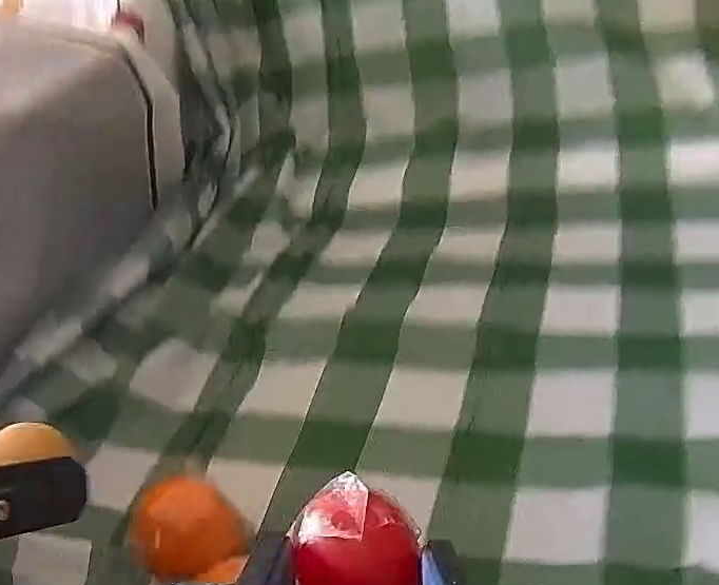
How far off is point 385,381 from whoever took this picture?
33.7 cm
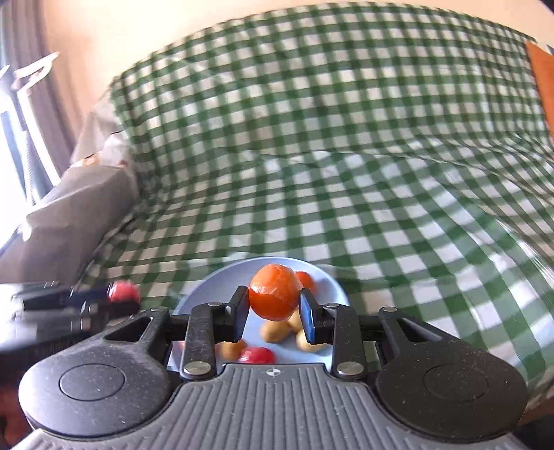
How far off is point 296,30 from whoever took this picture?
53.5 cm
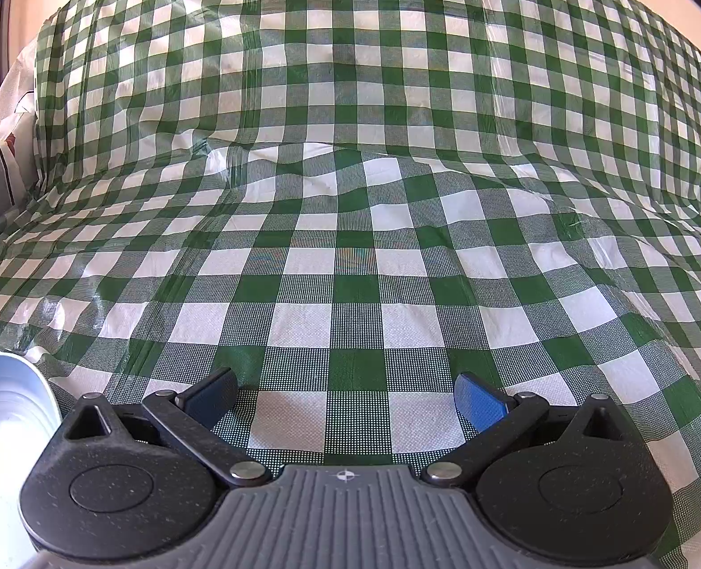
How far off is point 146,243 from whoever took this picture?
25.4 cm
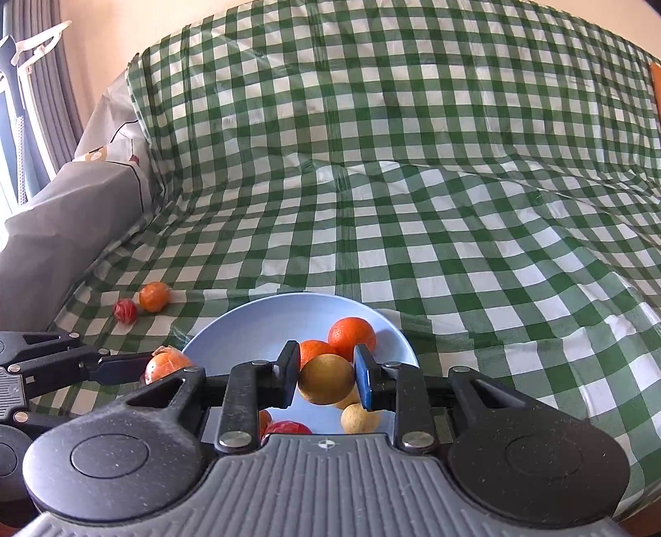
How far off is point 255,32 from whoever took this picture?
49.7 cm
